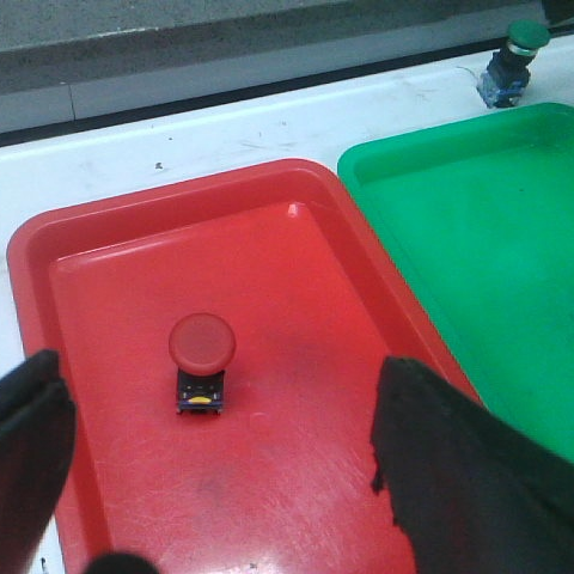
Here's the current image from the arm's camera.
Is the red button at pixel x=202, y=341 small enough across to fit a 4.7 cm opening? yes
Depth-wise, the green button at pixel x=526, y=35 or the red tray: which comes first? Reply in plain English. The red tray sits closer.
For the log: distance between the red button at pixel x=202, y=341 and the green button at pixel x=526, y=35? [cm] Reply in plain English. It's about 43.7 cm.
